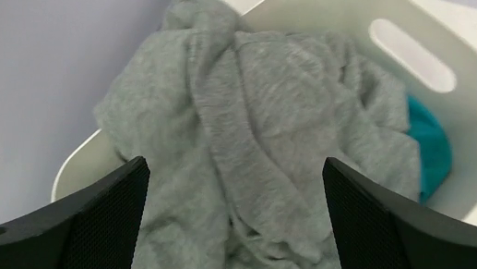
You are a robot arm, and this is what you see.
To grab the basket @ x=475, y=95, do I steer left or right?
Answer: right
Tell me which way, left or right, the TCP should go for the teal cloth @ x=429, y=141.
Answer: right
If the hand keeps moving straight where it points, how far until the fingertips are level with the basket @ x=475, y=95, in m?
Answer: 0.105 metres
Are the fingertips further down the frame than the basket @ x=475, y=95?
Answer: yes
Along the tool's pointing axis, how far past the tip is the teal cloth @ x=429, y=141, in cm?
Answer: 10.6 centimetres
